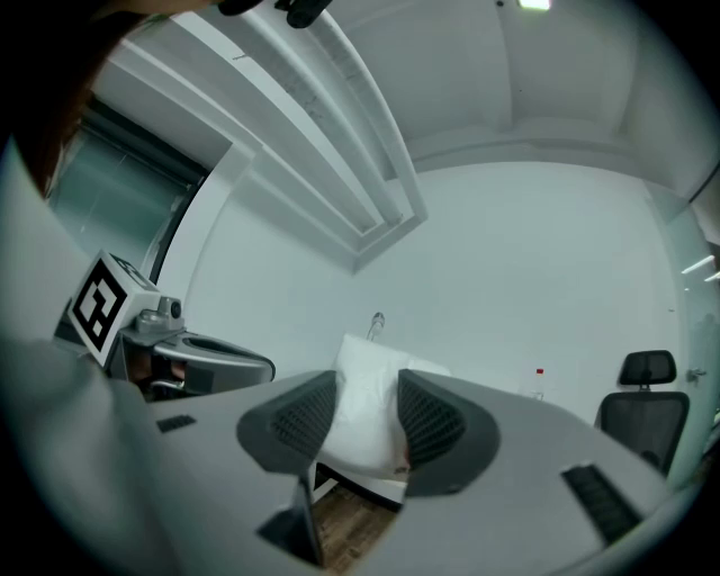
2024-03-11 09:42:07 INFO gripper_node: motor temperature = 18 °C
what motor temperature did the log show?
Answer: 18 °c
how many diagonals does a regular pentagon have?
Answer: a regular pentagon has five diagonals.
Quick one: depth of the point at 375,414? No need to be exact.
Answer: 10 cm
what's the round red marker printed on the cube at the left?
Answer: it's a square black marker, not a round red one.
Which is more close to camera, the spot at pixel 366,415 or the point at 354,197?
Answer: the spot at pixel 366,415
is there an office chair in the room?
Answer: yes, there's one over on the right side.
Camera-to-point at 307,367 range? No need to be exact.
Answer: 91 cm
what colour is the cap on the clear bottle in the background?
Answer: red
